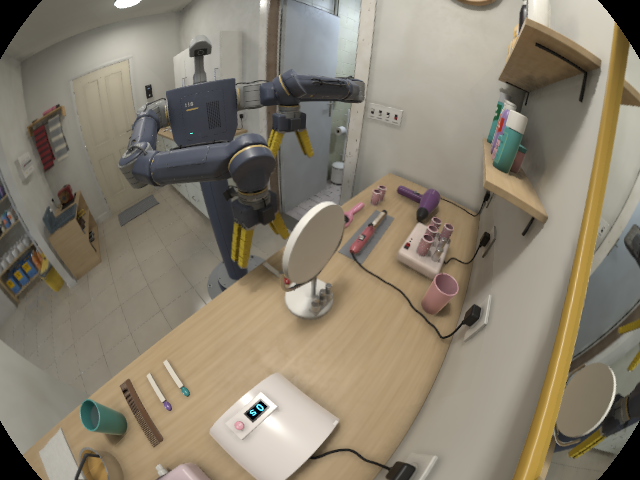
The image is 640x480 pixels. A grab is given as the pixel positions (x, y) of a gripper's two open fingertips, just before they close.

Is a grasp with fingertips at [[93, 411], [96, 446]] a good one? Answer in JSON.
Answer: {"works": false, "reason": "misses"}

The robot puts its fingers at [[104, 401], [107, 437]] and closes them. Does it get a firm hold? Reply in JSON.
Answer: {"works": true}

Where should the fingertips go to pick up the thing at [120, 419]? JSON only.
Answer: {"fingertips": [[106, 401], [108, 437]]}

